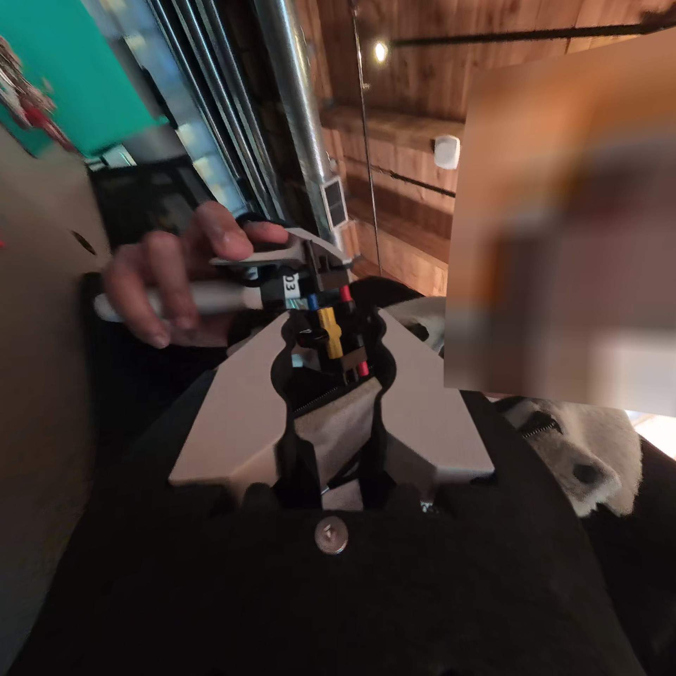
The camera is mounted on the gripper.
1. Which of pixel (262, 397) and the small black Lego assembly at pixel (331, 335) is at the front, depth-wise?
pixel (262, 397)
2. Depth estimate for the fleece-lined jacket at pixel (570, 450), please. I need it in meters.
0.23
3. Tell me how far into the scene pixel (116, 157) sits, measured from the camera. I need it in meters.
4.58
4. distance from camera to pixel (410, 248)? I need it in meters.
3.71
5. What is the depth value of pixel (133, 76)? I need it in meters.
4.66
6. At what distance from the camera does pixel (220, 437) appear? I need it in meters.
0.07
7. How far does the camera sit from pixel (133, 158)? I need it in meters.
4.77
